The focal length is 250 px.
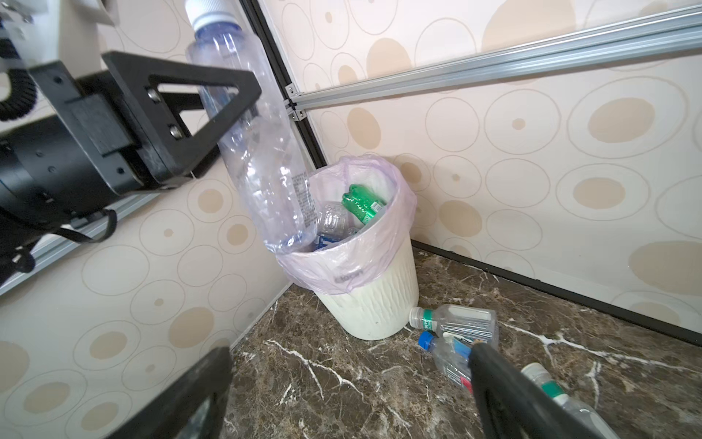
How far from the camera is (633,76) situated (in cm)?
28.7

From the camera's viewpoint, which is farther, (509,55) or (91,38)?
(509,55)

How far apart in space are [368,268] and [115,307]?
22.14 inches

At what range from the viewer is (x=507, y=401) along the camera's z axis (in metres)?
0.071

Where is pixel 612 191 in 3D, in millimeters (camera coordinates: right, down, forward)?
(396, -36, 370)

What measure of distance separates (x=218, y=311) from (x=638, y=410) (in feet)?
2.785

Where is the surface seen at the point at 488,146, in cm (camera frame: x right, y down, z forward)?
(25.2, -11.9, 45.0)

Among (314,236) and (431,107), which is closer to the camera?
(314,236)

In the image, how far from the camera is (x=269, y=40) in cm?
61.7

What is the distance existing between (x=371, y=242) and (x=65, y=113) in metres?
0.310

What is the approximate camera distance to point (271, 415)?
0.512 meters

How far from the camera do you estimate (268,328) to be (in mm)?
677

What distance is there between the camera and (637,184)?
1.136ft

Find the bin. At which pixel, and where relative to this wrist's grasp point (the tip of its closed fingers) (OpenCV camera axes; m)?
[374, 304], offset (0.046, 0.103, 0.367)

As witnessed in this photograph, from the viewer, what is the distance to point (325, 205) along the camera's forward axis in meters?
0.605

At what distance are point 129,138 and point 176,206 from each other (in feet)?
1.706

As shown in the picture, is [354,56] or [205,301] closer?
[354,56]

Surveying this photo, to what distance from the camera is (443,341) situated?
0.458 meters

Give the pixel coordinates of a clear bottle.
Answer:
(261, 159)
